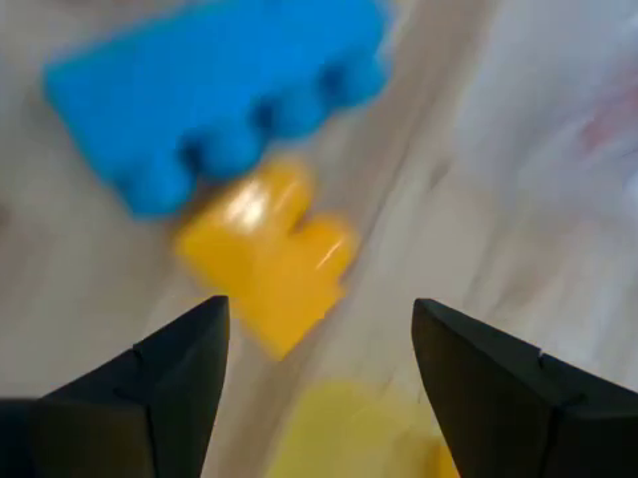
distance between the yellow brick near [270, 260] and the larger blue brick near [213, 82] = 3 inches
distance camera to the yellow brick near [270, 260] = 7 inches
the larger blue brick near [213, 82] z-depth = 6 inches
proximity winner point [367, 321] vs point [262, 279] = point [262, 279]
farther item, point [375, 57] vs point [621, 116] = point [621, 116]
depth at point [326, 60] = 7 inches
